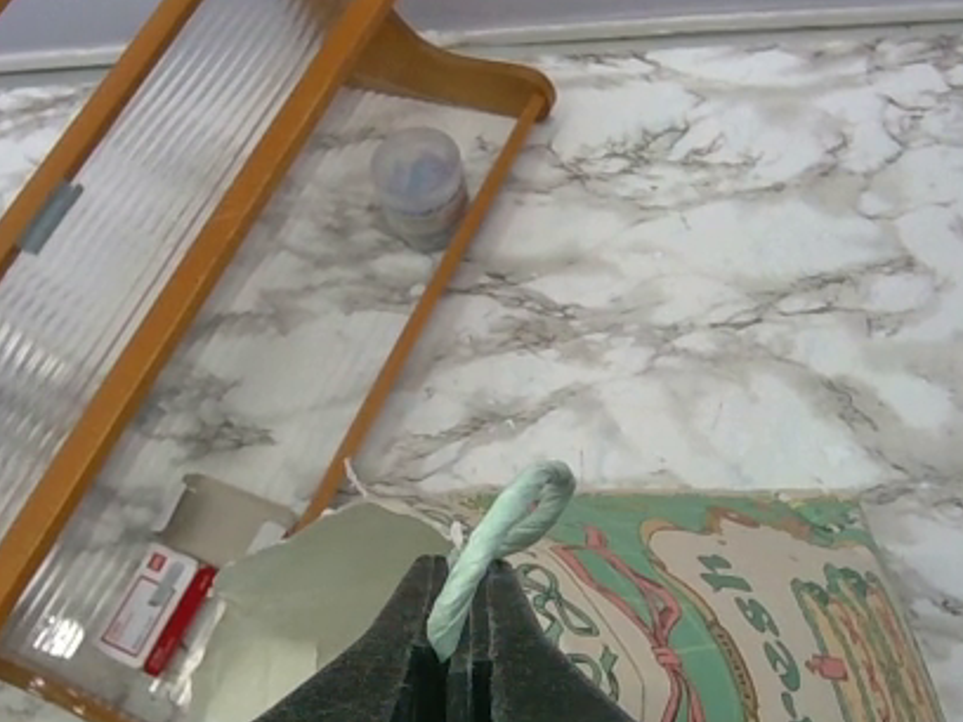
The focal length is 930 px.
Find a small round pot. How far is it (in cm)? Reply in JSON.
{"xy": [416, 171], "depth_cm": 59.5}
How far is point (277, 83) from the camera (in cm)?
50.9
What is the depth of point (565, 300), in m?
0.59
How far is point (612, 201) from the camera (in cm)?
61.7
